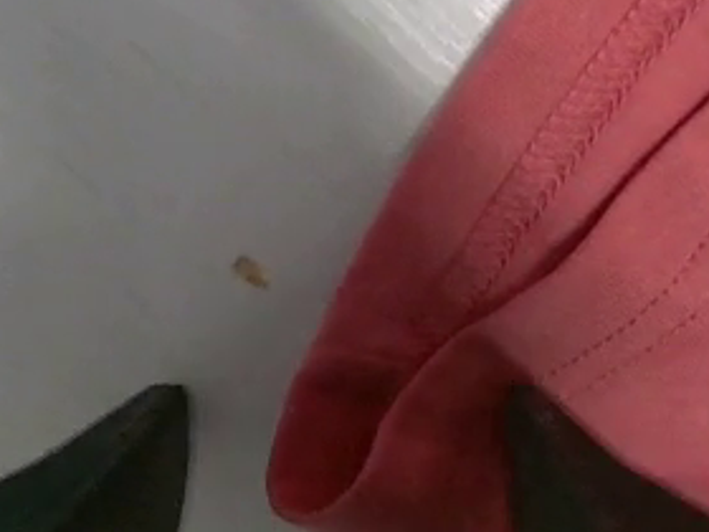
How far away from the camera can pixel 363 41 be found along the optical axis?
0.13 m

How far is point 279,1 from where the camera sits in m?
0.13

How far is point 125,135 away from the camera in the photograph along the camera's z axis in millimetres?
134

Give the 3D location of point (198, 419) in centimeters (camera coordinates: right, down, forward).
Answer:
(-2.4, 2.3, 15.2)

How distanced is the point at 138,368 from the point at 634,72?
0.08m

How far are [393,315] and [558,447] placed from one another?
3.7cm

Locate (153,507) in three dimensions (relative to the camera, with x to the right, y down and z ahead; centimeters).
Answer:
(-2.5, 3.0, 12.4)

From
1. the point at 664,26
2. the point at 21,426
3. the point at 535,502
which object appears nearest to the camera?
the point at 535,502

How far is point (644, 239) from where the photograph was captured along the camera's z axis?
0.14 meters

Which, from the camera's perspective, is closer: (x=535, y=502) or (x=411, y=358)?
(x=535, y=502)

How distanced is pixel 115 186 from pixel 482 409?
61mm

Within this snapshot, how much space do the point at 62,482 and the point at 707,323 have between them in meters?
0.09

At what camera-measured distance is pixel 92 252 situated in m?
0.14

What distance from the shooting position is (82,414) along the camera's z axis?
5.97 inches

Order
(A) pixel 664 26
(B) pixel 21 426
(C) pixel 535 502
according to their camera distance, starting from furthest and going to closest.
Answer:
(B) pixel 21 426
(A) pixel 664 26
(C) pixel 535 502

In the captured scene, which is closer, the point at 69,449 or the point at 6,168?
the point at 69,449

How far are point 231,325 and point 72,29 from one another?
4.6 cm

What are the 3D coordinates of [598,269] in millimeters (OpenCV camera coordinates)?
(34, 1, 138)

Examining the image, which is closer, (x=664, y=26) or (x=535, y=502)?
(x=535, y=502)

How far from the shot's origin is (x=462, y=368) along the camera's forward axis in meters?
0.14

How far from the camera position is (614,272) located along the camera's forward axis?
138mm

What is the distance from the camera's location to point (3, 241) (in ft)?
0.46
